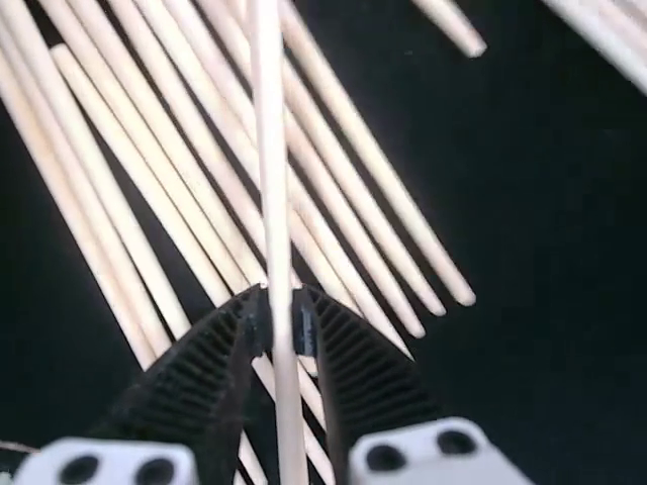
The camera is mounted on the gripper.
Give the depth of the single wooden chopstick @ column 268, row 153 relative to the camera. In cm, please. approximately 11.7 cm
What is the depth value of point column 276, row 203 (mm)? approximately 121 mm
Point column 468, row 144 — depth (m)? approximately 0.144 m
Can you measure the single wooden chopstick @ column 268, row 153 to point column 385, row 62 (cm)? approximately 4.5 cm
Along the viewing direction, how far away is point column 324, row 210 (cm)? approximately 14.4 cm
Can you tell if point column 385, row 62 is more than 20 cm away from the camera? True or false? false
